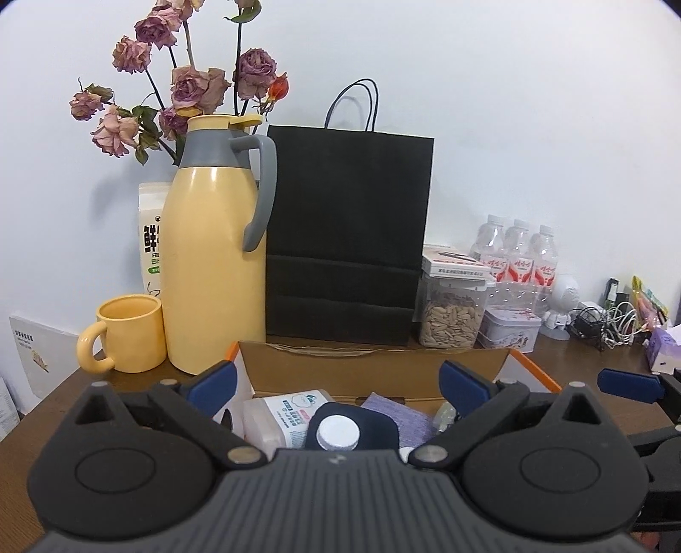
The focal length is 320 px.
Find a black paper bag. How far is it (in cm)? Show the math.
Location: (346, 229)
Endpoints: (337, 340), (351, 131)
Span in pixels = √((351 − 337)² + (340 − 131)²) = 209 px
Physical span ≈ 32.4 cm
Distance from the camera = focal length × physical span / span in pixels = 320 × 32.4 / 209 = 49.6 cm
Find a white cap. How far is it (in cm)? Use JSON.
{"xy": [336, 432], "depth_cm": 20.5}
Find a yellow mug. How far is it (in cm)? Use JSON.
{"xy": [128, 327], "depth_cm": 31.9}
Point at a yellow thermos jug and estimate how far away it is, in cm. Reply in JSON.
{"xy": [216, 214], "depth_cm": 31.9}
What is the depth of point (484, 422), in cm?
7.0
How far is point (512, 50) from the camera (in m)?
0.457
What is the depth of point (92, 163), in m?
0.525
